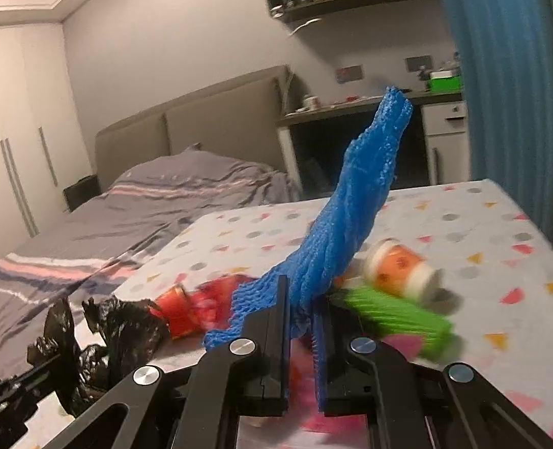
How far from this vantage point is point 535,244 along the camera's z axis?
1.159ft

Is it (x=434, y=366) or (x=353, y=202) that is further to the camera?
(x=434, y=366)

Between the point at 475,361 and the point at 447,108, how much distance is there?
131.0 cm

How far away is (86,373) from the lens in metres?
0.16

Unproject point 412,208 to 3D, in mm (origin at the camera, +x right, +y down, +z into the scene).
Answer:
(271, -30, 587)

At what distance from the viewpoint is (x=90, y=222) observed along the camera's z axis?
1.71 m

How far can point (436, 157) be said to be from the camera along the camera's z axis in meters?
1.33

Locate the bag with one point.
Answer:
[124,325]

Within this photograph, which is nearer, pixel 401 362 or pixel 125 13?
pixel 401 362

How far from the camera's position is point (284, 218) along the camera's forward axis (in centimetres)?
71.2

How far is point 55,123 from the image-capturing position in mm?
2407

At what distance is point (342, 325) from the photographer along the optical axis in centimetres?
9.1

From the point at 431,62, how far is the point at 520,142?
50.28 inches

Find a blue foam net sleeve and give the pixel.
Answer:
[353, 208]

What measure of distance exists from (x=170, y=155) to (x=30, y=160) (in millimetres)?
1483

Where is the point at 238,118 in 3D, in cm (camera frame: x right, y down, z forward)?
(-24.1, -65.1, 185.7)

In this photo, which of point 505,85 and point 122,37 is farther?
point 122,37

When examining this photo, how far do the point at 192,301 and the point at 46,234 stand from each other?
2022 mm

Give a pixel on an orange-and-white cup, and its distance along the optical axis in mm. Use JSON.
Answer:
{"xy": [404, 269], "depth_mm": 332}

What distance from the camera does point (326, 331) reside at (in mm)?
89
